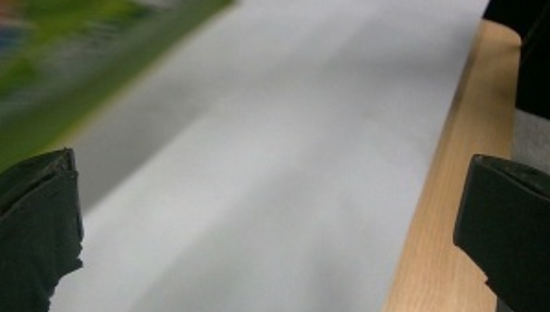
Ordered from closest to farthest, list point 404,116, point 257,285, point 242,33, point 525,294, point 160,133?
1. point 525,294
2. point 257,285
3. point 160,133
4. point 404,116
5. point 242,33

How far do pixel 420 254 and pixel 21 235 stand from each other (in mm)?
194

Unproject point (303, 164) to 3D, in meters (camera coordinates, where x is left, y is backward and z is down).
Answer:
(-0.015, -0.220, 0.004)

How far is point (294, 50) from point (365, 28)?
0.270 ft

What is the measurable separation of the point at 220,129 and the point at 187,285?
9.7 cm

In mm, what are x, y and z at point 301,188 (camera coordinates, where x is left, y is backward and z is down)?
(-13, -207, 16)

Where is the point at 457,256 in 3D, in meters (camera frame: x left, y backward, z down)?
(-0.094, -0.217, 0.052)

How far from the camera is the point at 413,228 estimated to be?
0.738 feet

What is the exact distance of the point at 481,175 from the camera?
0.298ft

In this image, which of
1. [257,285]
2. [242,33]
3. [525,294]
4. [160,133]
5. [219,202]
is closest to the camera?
[525,294]

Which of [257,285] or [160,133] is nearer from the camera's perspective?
[257,285]

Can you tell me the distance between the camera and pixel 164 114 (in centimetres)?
22.8

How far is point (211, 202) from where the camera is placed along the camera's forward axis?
189 millimetres

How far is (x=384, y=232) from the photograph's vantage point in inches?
7.73

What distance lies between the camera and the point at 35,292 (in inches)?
2.73

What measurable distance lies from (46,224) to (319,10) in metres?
0.33

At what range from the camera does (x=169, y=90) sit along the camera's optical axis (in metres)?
0.24

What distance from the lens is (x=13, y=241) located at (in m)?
0.06

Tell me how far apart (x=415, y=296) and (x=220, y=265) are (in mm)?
95

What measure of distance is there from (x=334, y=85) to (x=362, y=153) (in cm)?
6.6

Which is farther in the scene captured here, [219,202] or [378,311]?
[219,202]

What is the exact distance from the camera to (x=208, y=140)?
219 mm
